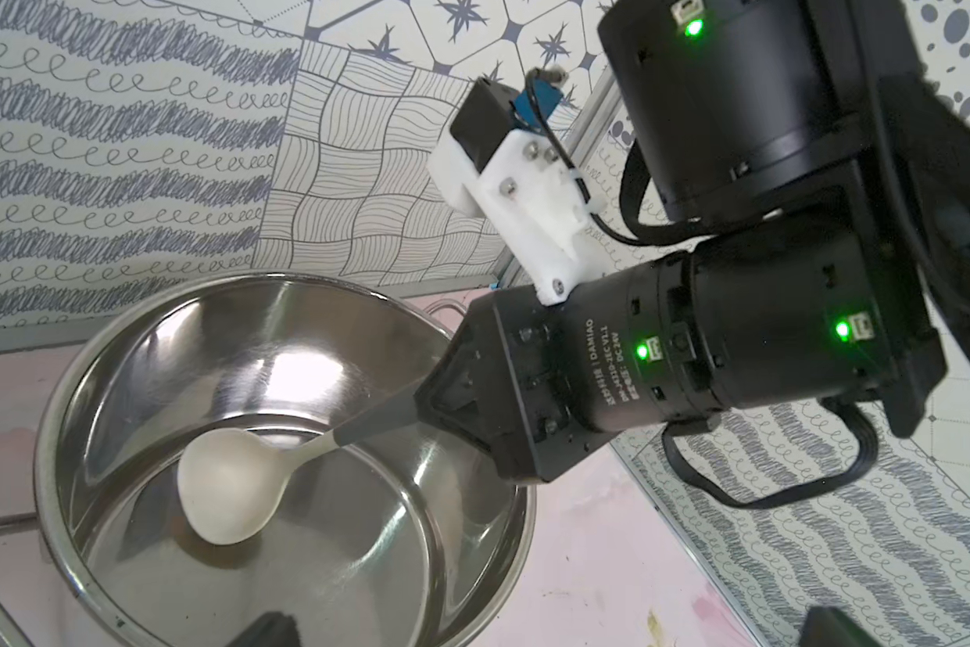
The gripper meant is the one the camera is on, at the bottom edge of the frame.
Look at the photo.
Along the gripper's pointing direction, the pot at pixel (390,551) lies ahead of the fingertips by 26.7 cm.
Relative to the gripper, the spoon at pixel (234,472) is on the left.
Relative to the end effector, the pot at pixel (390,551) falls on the left.
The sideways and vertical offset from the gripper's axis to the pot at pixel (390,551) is 13.8 cm left and 26.9 cm down.
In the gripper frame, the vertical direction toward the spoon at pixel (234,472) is down.
